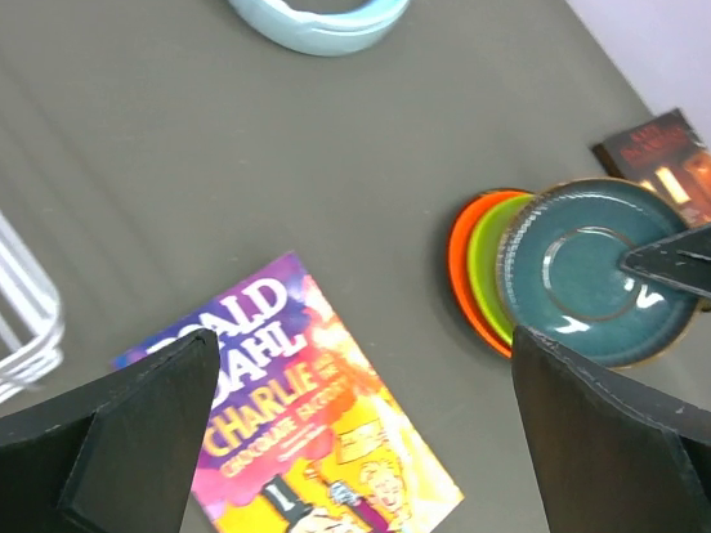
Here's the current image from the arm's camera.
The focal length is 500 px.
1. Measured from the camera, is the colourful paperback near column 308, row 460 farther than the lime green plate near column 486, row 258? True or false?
false
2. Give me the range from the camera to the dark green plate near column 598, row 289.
359 millimetres
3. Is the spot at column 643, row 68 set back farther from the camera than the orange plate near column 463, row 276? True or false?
true
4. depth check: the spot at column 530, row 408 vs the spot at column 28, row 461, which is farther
the spot at column 530, row 408
